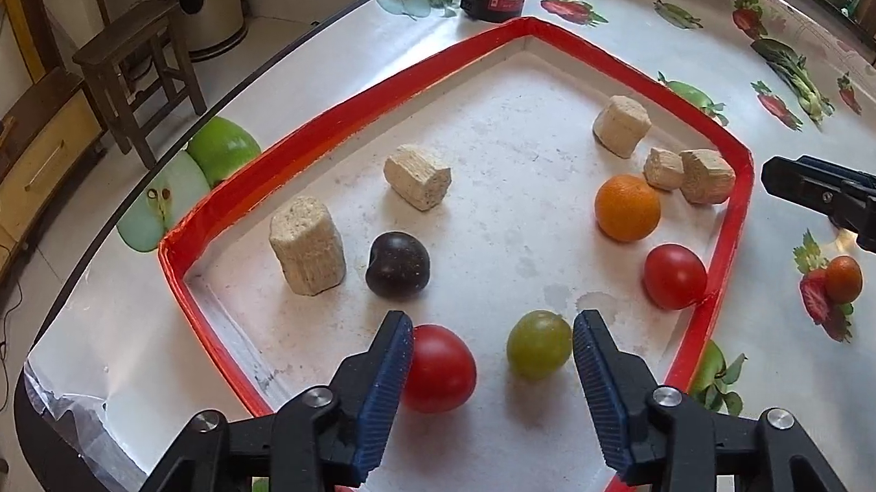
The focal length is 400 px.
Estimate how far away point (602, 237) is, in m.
0.21
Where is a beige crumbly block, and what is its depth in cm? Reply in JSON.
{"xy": [304, 237], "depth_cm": 13.7}
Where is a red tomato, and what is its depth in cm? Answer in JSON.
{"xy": [441, 375], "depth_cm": 12.7}
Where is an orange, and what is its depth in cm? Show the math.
Location: (625, 202)
Edge pixels: (622, 175), (632, 241)
Size in the image = √((632 − 622)² + (241 − 175)²) = 67 px
Actual size ≈ 3.4 cm
Distance from the camera = focal length × actual size / size in the image = 400 × 3.4 / 67 = 20.3 cm
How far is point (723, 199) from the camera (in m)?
0.23
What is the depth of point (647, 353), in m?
0.17
